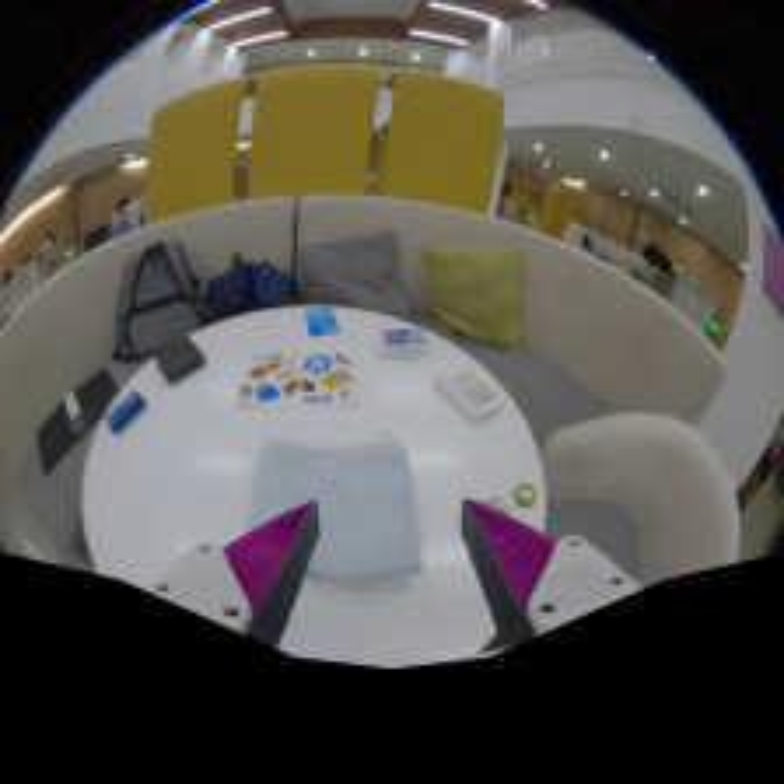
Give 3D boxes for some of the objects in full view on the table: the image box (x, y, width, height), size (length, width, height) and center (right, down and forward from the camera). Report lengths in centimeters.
- light blue cloth: [248, 441, 172, 137]; [20.8, 18.6, 1.5]; [-7.7, 14.3, 36.0] cm

